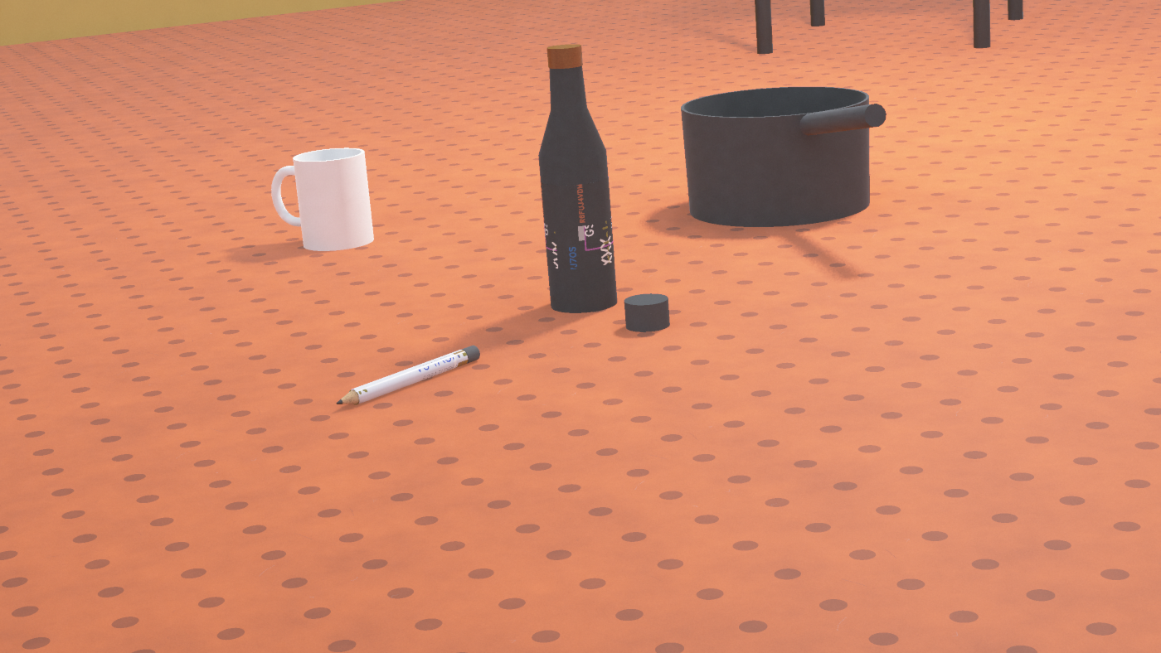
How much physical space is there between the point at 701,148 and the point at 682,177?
0.270 meters

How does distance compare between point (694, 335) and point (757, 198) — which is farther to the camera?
point (757, 198)

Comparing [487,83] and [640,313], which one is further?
[487,83]

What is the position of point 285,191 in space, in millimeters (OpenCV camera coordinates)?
(-369, -169, 2258)

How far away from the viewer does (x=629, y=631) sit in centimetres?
95.9

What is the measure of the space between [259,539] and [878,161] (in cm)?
121.7

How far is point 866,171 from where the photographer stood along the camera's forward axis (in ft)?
6.238

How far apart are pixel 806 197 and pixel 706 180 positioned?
108mm

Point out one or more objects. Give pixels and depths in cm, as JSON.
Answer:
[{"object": "cylinder", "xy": [647, 312], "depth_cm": 151.2}, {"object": "pot", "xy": [779, 155], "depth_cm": 183.8}]

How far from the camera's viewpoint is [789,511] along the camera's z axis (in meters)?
1.106

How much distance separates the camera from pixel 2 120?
10.166 feet

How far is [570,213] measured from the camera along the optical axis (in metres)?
1.567

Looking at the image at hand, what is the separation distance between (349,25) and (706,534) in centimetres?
333.2

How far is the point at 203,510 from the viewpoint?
3.886 ft

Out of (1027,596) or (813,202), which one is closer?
(1027,596)

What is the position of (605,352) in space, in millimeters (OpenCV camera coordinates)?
(21, 21, 1467)

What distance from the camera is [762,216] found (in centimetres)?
186.1

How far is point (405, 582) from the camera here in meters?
1.046
